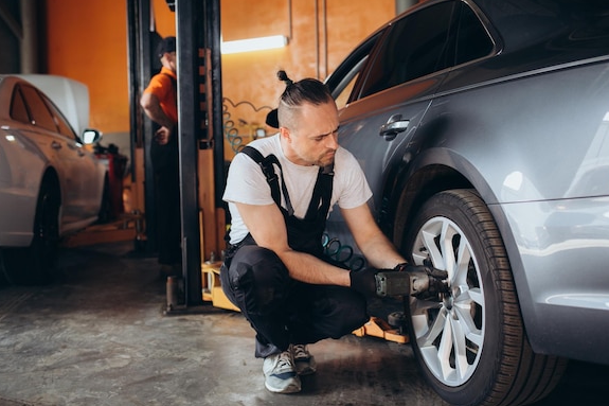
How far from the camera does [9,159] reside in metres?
3.70

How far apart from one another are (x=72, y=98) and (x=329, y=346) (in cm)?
652

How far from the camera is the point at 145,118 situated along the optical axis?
239 inches

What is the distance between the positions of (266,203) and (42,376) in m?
1.20

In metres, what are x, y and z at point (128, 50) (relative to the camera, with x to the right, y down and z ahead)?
(-1.89, -1.64, 6.29)

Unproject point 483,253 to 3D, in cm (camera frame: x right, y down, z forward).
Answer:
(53, 15, 171)

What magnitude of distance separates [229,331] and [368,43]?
1.68 meters

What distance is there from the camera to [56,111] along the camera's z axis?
5.23 m

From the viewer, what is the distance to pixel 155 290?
407 cm

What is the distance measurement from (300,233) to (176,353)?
91 centimetres

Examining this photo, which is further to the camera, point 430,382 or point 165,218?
point 165,218

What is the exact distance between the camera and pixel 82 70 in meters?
11.0

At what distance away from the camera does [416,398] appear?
2.04m

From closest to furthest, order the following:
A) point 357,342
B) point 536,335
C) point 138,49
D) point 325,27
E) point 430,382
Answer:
point 536,335
point 430,382
point 357,342
point 138,49
point 325,27

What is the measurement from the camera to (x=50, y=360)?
2.56m

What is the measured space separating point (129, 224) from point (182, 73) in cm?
406

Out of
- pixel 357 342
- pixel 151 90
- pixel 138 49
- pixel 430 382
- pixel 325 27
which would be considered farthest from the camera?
pixel 325 27

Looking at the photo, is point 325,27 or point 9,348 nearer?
point 9,348

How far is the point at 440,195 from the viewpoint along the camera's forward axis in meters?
1.97

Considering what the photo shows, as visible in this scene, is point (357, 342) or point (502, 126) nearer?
point (502, 126)

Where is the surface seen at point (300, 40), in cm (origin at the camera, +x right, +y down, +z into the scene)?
(-7, -267, 962)

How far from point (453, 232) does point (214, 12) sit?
2.24 m

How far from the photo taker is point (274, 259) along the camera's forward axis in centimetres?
202
